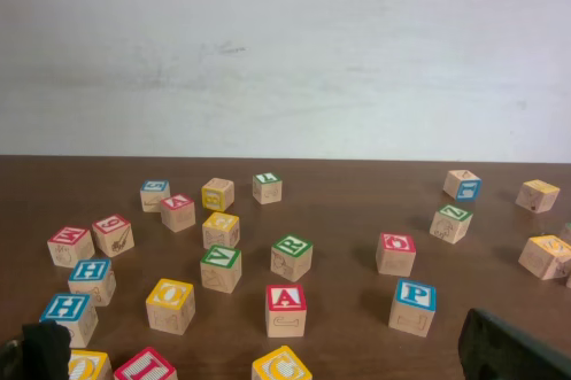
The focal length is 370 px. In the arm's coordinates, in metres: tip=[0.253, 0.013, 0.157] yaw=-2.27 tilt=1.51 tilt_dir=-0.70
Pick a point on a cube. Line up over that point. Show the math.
Cube: at (415, 299)
Going straight down, the gripper lands: below the picture
Gap right in the picture ≈ 0.134 m
Gap up in the picture ≈ 0.159 m
Picture right, in the arm's axes = (cos(yaw), sin(yaw)) = (cos(-2.27), sin(-2.27)) = (-0.644, -0.765)
Picture up, in the arm's axes = (-sin(yaw), cos(yaw)) = (0.765, -0.644)
Move = gap right * picture right + gap up * picture up = 0.134 * (-0.644, -0.765) + 0.159 * (0.765, -0.644) = (0.035, -0.205) m
Target = tip + move = (0.253, 0.013) + (0.035, -0.205) = (0.288, -0.192) m
Distance to move = sqrt(0.035^2 + (-0.205)^2) = 0.208 m
Lined up before moving (within 0.02 m)? 0.208 >= 0.02, so no
